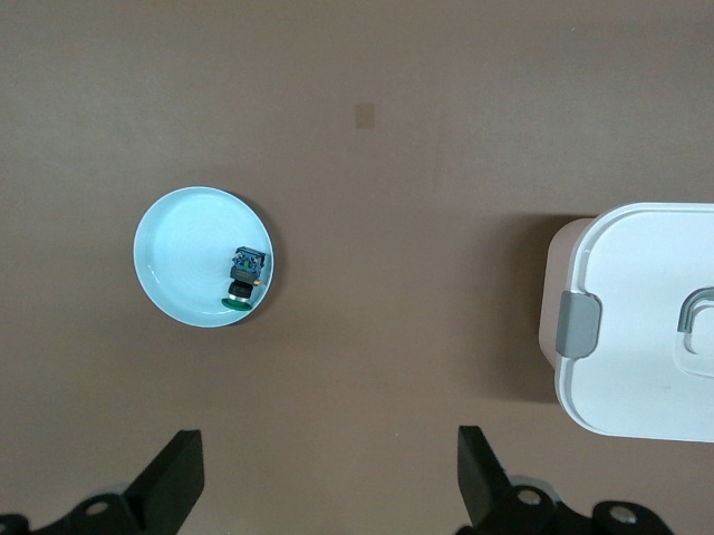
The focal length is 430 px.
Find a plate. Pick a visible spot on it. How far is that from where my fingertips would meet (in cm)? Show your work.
Where the fingertips would meet: pixel (333, 435), depth ≈ 16.4 cm
Plate: pixel (180, 239), depth ≈ 57.4 cm
Forward = object depth - fingertip depth = 57.4 - 16.4 = 41.0 cm
Right of the fingertips ≈ -23.0 cm
Down from the fingertips ≈ -10.7 cm
Straight-line distance = sqrt(forward^2 + right^2 + down^2) = sqrt(41.0^2 + (-23.0)^2 + (-10.7)^2) = 48.2 cm
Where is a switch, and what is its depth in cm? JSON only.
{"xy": [247, 278], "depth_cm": 54.7}
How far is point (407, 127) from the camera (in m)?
0.536
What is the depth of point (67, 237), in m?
0.582
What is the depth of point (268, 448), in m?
0.625
